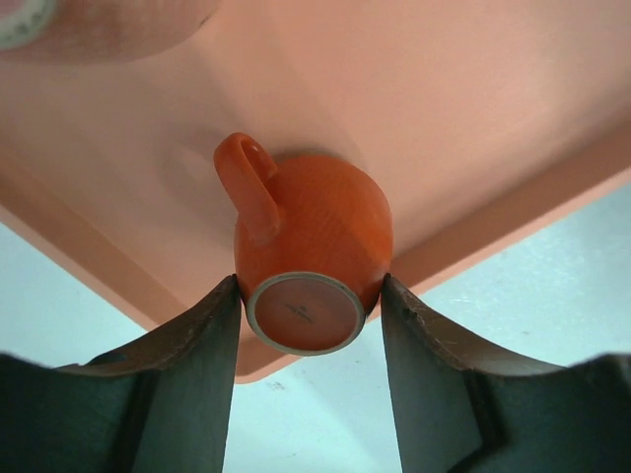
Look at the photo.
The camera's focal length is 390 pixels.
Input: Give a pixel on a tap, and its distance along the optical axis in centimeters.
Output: Not in view
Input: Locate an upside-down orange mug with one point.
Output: (315, 222)
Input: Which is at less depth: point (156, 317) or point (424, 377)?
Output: Point (424, 377)
